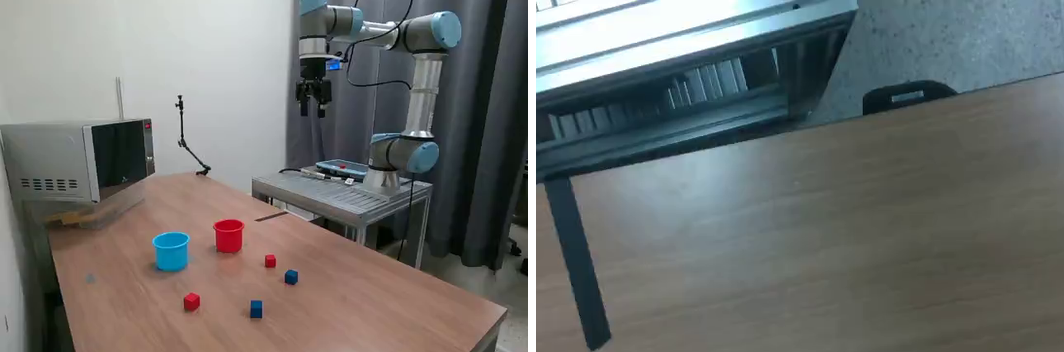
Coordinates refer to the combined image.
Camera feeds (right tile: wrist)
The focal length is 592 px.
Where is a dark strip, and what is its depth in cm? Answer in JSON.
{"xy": [577, 262], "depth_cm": 53.9}
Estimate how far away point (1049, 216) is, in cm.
54.2
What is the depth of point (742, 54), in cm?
50.4
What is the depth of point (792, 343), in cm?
55.0
